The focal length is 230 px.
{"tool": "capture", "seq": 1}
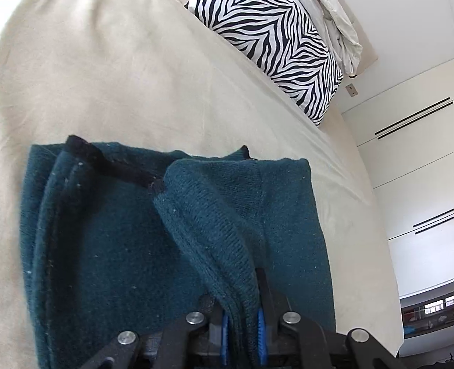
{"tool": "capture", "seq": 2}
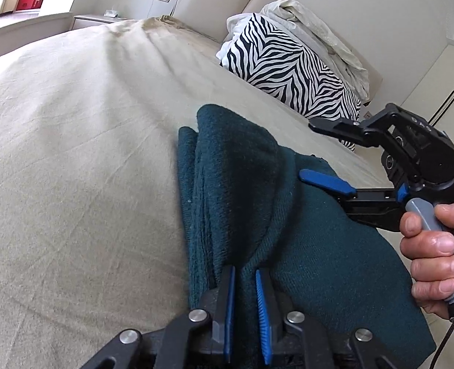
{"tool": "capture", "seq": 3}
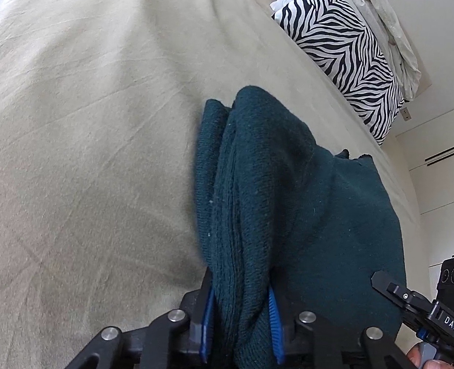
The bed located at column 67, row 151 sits 85 millimetres from the camera.
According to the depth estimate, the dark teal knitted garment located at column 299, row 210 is 150 millimetres from the camera.
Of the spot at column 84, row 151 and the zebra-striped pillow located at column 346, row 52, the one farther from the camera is the zebra-striped pillow located at column 346, row 52.
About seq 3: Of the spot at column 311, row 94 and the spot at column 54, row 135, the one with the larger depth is the spot at column 311, row 94.
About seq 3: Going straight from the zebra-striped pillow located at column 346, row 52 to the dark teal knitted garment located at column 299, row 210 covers 601 millimetres.
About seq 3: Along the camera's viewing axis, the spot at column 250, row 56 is 243 millimetres out.
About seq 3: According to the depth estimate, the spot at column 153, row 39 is 146 millimetres from the camera.
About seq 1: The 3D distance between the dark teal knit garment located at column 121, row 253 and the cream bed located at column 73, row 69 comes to 167 millimetres.
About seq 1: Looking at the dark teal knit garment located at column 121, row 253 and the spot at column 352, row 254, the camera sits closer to the dark teal knit garment located at column 121, row 253.
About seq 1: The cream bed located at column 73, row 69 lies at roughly 148 millimetres from the camera.
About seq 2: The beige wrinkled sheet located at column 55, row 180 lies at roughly 95 millimetres from the camera.
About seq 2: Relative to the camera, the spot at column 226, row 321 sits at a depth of 71 millimetres.
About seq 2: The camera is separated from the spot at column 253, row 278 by 107 millimetres.
